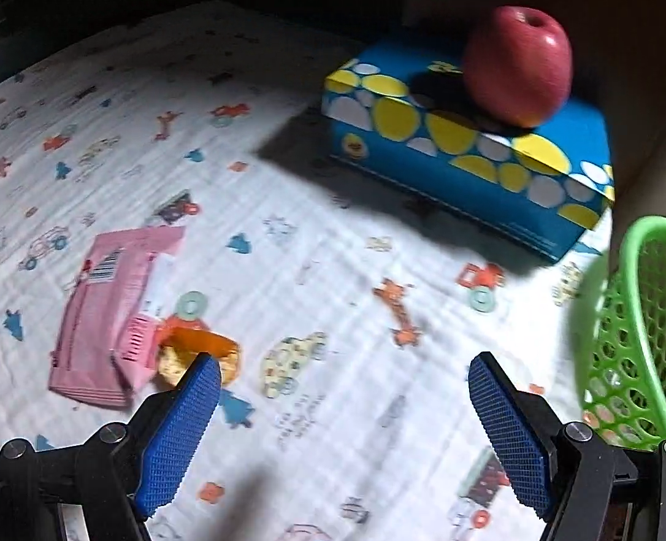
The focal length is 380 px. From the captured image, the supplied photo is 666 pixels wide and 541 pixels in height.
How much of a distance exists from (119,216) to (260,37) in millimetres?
361

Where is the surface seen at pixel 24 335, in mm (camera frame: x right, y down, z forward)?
(-220, 49, 200)

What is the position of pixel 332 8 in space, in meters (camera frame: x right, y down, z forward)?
(-0.004, -0.414, 0.494)

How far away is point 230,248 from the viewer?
0.259 metres

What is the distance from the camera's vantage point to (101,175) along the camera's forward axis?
289 mm

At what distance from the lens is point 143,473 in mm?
65

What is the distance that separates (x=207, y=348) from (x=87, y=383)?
0.081m

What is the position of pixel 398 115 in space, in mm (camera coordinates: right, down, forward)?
(45, -106, 242)

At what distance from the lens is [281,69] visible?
410 millimetres

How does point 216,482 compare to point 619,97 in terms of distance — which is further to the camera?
point 619,97

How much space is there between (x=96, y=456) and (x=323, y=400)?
0.155 m

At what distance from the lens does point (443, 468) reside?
18.5cm

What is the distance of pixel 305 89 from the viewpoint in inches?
15.15

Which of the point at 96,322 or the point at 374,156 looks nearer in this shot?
the point at 96,322

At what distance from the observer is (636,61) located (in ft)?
0.734

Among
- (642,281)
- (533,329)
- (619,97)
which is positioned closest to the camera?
(533,329)

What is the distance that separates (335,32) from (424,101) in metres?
0.358

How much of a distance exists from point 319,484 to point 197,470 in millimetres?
67

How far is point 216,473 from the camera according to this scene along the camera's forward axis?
0.177 metres

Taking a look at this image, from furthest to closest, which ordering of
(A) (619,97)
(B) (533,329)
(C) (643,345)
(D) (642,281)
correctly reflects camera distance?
(D) (642,281)
(A) (619,97)
(B) (533,329)
(C) (643,345)

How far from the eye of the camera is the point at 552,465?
0.064m

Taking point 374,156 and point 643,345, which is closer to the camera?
point 643,345

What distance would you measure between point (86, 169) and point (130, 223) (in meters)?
0.101
